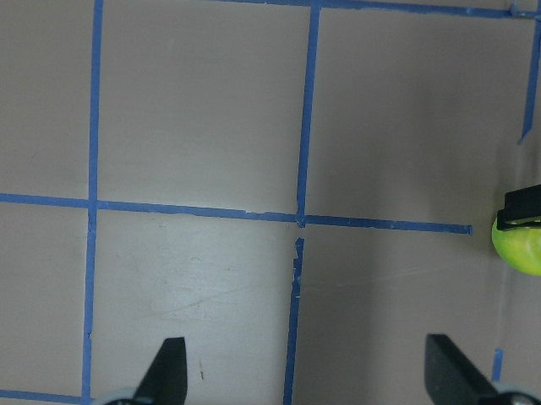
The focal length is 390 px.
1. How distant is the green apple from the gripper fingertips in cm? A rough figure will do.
32 cm
